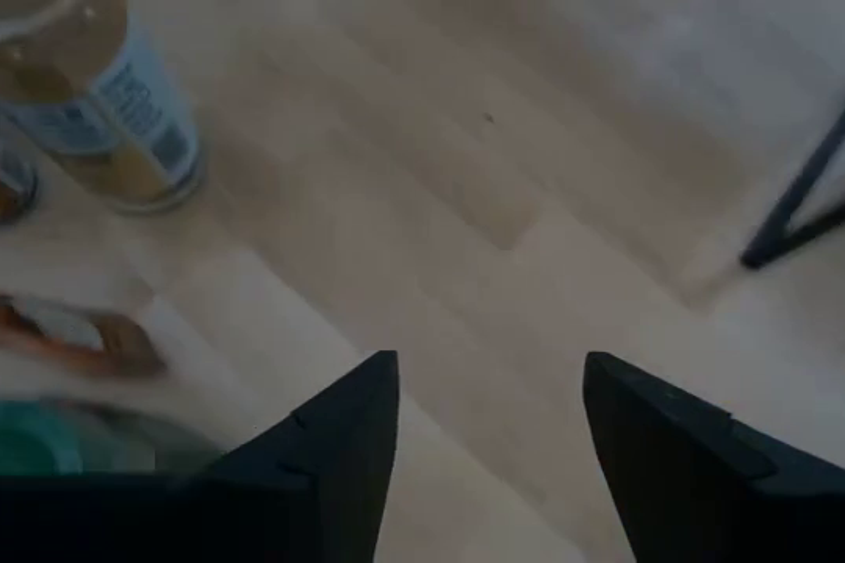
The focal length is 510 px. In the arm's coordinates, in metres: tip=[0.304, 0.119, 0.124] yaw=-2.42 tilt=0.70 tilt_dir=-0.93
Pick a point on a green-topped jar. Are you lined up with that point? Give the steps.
Green-topped jar: at (33, 438)
Where the gripper would land if it went straight down: (448, 418)
Offset right in the image: about -0.109 m
Offset up in the image: about -0.013 m
Image right, in the arm's axes = (cos(yaw), sin(yaw)) = (cos(-2.42), sin(-2.42)) = (-0.751, -0.661)
Image up, in the arm's axes = (-sin(yaw), cos(yaw)) = (0.661, -0.751)
Move = offset right * image right + offset up * image up = -0.109 * (-0.751, -0.661) + (-0.013) * (0.661, -0.751) = (0.073, 0.082) m
New position = tip + move = (0.304, 0.119) + (0.073, 0.082) = (0.377, 0.201) m
Length of the move = sqrt(0.073^2 + 0.082^2) = 0.110 m
Lined up (within 0.02 m)? 0.110 >= 0.02, so no
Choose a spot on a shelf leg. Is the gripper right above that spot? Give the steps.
Shelf leg: at (803, 191)
Where the gripper would land if it went straight down: (448, 418)
Offset right in the image: about 0.209 m
Offset up in the image: about 0.130 m
Image right, in the arm's axes = (cos(yaw), sin(yaw)) = (cos(-2.42), sin(-2.42)) = (-0.751, -0.661)
Image up, in the arm's axes = (-sin(yaw), cos(yaw)) = (0.661, -0.751)
Move = offset right * image right + offset up * image up = 0.209 * (-0.751, -0.661) + 0.130 * (0.661, -0.751) = (-0.071, -0.236) m
New position = tip + move = (0.304, 0.119) + (-0.071, -0.236) = (0.233, -0.117) m
Length of the move = sqrt((-0.071)^2 + (-0.236)^2) = 0.246 m
Lined up (within 0.02 m)? 0.246 >= 0.02, so no
